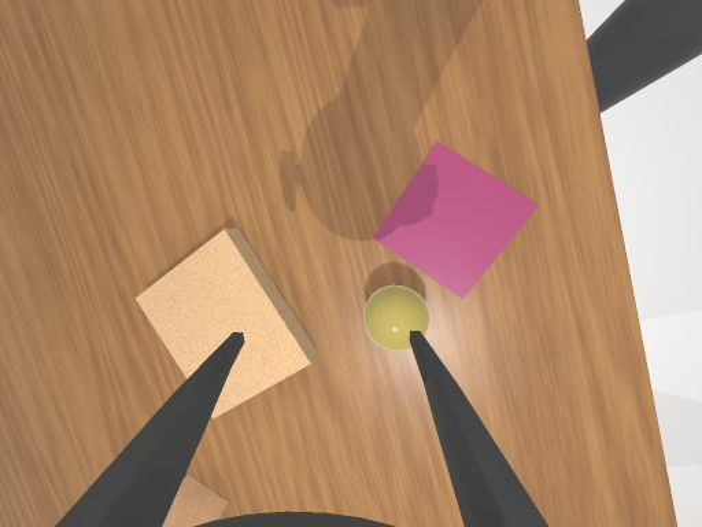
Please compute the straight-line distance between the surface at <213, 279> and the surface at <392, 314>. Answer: 182mm
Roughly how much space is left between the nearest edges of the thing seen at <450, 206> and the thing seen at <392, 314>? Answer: 21mm
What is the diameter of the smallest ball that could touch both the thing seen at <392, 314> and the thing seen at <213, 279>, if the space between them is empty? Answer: 68mm
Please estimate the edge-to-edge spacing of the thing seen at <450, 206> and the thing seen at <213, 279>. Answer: 113mm
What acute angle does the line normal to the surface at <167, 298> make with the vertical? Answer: 0°
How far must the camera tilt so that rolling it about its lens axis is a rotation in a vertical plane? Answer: 76°
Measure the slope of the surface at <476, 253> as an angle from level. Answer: 0°
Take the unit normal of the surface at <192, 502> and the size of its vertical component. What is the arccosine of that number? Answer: 90°
